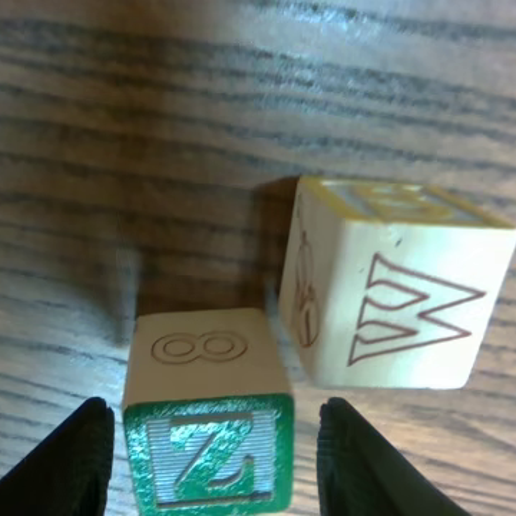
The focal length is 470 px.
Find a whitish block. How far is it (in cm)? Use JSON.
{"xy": [397, 260], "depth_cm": 7.2}
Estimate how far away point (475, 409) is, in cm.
12.4
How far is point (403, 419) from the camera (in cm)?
12.3
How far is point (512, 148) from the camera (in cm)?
9.6
